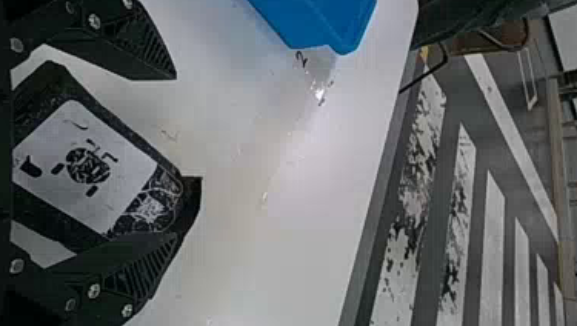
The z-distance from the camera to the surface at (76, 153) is 20.1 cm.
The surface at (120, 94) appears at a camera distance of 24.7 cm.
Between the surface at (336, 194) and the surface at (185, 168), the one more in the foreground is the surface at (185, 168).
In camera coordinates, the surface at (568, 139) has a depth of 665.8 cm.
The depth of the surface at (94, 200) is 20.6 cm.
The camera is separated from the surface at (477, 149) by 317.3 cm.
